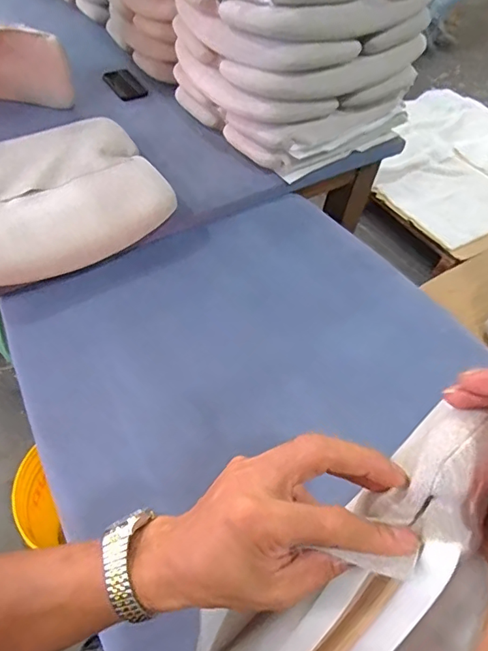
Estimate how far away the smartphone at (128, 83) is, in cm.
135.4
